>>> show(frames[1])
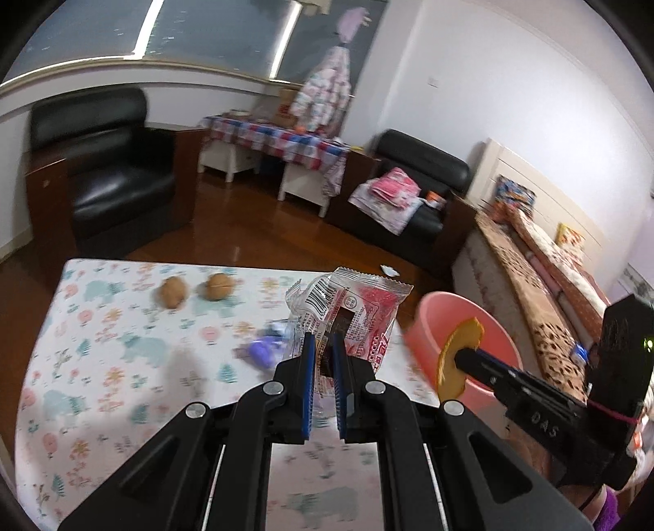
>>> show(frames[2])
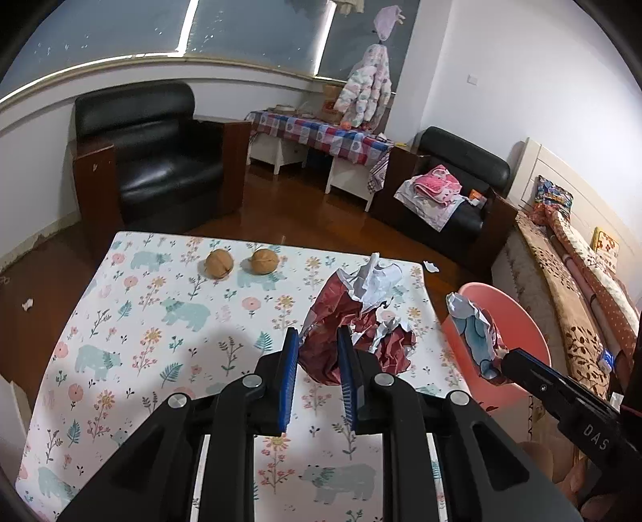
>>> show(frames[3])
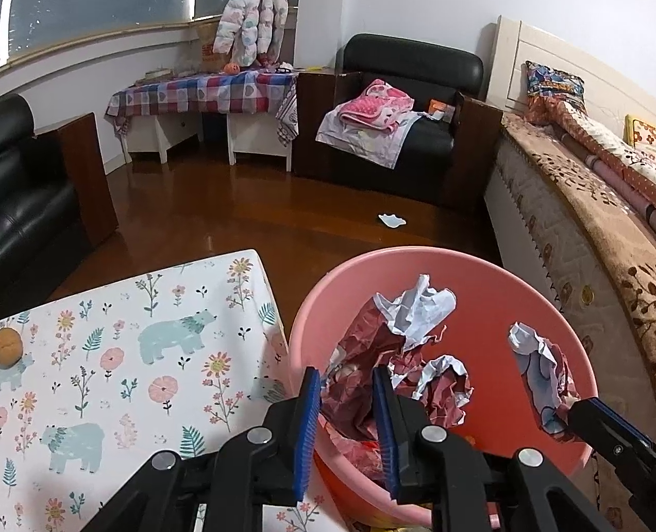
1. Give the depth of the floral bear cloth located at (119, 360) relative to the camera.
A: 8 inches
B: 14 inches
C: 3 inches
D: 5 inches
A: 8 inches
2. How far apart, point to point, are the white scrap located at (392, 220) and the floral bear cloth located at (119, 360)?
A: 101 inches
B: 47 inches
B: 47 inches
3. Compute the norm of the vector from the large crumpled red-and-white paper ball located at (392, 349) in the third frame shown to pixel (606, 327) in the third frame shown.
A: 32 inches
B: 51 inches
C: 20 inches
C: 20 inches
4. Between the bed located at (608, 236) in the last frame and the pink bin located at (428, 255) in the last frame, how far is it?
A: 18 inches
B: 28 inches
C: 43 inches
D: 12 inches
A: 18 inches
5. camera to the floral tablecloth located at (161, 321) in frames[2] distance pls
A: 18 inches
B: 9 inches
B: 9 inches
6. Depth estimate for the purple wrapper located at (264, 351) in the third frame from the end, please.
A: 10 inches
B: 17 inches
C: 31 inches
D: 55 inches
A: 10 inches
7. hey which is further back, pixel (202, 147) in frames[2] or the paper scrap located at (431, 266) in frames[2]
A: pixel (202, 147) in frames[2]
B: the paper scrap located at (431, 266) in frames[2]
B: the paper scrap located at (431, 266) in frames[2]
